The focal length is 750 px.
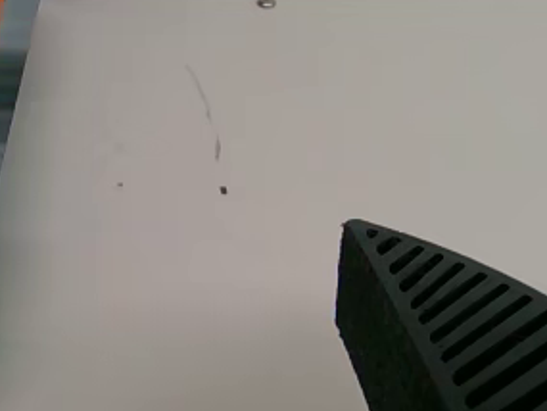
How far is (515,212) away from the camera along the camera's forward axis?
420 millimetres

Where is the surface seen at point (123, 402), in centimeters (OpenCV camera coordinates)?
(-6.5, 8.6, 31.6)

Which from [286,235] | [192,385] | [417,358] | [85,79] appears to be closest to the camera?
[417,358]

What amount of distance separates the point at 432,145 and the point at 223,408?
21.3 centimetres

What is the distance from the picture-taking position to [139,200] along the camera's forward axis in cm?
40.3

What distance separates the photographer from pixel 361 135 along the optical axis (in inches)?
17.91

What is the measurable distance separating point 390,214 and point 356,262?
289 millimetres

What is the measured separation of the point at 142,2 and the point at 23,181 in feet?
0.64

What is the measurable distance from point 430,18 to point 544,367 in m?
0.49

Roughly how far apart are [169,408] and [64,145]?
184 mm

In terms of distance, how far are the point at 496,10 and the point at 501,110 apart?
118 mm

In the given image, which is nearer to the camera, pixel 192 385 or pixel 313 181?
pixel 192 385

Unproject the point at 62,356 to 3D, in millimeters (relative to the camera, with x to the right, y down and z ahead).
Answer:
(-96, 69, 329)

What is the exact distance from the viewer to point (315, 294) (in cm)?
36.8

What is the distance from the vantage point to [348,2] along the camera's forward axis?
560mm

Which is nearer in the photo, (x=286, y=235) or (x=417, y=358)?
(x=417, y=358)

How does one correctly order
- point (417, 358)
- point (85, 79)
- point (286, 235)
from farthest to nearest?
point (85, 79), point (286, 235), point (417, 358)

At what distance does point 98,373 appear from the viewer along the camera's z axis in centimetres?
32.5

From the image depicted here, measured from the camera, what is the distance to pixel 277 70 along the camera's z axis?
49.5 centimetres

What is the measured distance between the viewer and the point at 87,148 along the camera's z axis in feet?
1.41

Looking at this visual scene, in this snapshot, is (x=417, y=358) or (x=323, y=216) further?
(x=323, y=216)

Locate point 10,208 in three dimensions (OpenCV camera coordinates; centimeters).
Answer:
(-14.2, 0.1, 39.2)

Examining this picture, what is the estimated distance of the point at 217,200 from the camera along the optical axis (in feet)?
1.34
